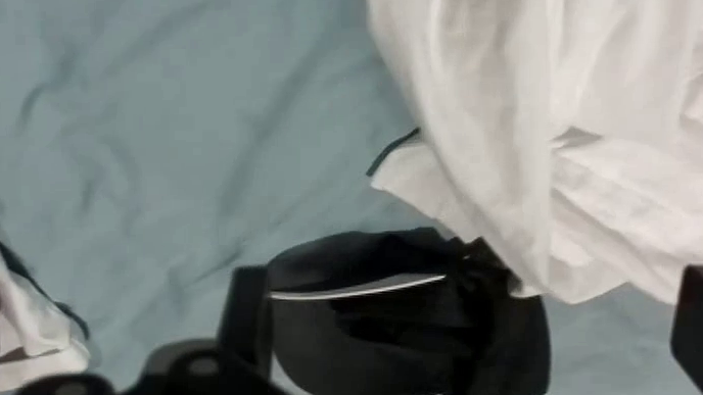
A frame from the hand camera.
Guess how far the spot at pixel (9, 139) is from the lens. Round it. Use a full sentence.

The camera is separated from the spot at pixel (9, 139) by 18 in.

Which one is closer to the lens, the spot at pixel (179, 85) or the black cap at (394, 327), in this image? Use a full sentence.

Looking at the spot at pixel (179, 85) and the black cap at (394, 327), the camera sits closer to the spot at pixel (179, 85).

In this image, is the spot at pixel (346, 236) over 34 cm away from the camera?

Yep.

